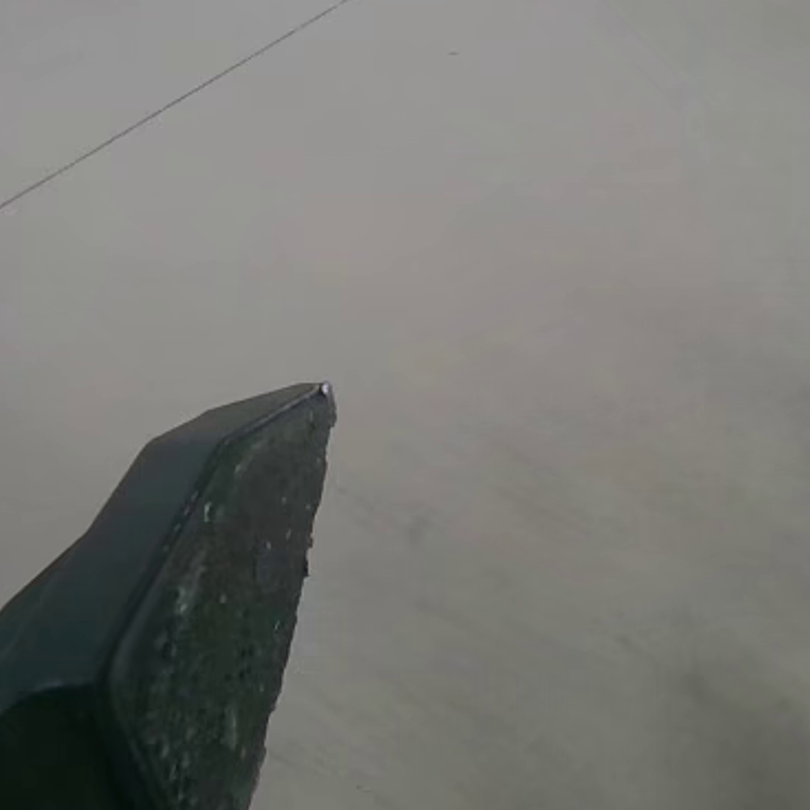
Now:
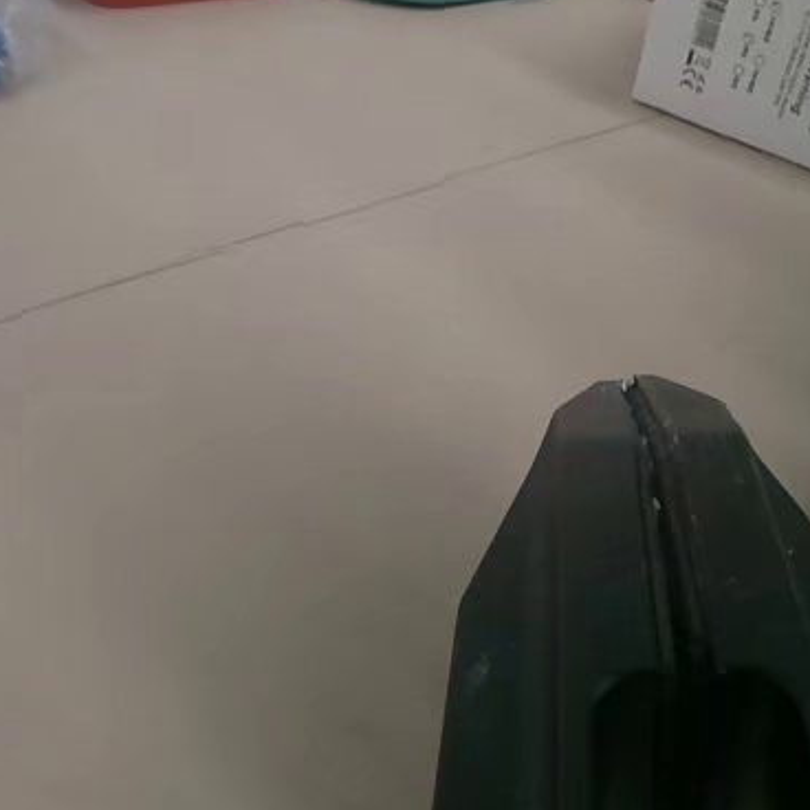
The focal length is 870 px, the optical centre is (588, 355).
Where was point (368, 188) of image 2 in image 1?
[242, 41]
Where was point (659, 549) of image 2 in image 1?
on the gripper
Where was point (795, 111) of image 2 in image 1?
out of view
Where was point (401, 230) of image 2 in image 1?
[281, 76]
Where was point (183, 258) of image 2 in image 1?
[39, 175]
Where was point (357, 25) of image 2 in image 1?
out of view
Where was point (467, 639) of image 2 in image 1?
on the gripper
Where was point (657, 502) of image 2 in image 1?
on the gripper
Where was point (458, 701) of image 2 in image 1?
on the gripper
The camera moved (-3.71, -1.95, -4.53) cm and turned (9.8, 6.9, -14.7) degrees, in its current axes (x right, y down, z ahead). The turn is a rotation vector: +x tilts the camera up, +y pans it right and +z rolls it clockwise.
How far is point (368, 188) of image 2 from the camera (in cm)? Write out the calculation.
In image 1: (242, 41)
Lens distortion: small
Without the rotation = (242, 41) rotated by (-9.8, -6.9, 14.7) degrees = (212, 99)
Disparity in x = 212 − 368 = -156 px
Pixels from centre = 212 − 588 = -376 px
Depth = (focal length × move right − pixels from centre × move ahead) / disparity = (870 × (-3.71) − (-376) × (-4.53)) / (-156) = (-3227.7 − 1703.28) / (-156) = -4930.98 / (-156) = 31.6 cm
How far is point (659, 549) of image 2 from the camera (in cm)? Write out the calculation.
In image 1: it moves with the camera, so can't triangulate
Depth ≈ 6.7 cm
